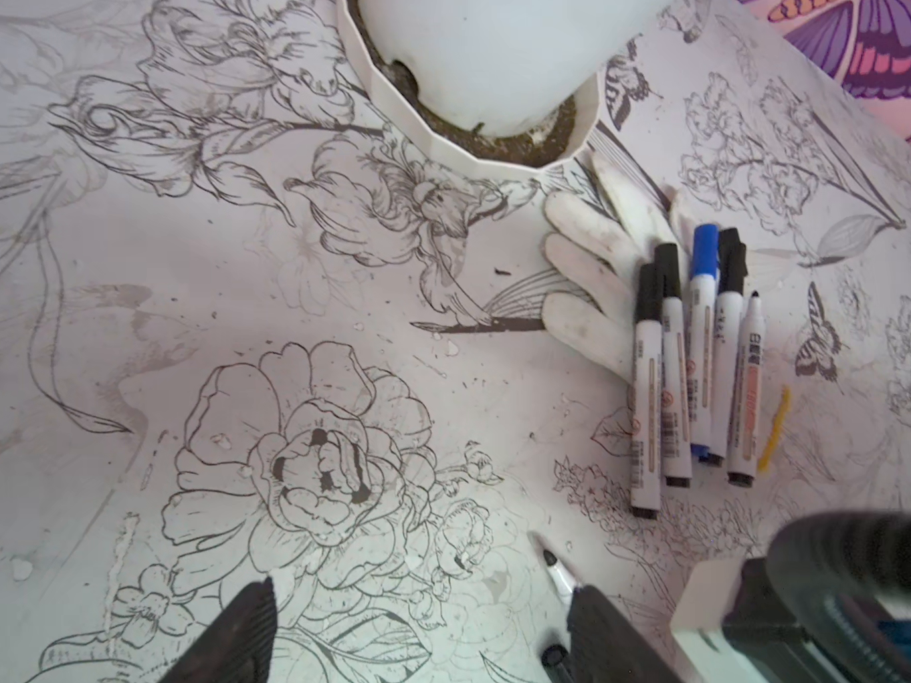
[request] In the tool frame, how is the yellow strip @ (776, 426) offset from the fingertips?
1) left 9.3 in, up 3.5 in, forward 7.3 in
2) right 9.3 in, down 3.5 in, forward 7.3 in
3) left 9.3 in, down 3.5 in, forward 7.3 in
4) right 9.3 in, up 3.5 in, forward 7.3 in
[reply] 2) right 9.3 in, down 3.5 in, forward 7.3 in
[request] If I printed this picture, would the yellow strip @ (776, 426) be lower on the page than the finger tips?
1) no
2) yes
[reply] 1) no
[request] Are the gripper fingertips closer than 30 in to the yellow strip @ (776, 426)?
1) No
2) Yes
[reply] 2) Yes
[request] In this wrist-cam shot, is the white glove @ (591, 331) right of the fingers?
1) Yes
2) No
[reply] 1) Yes
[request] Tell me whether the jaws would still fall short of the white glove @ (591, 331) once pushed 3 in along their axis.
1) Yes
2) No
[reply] 1) Yes
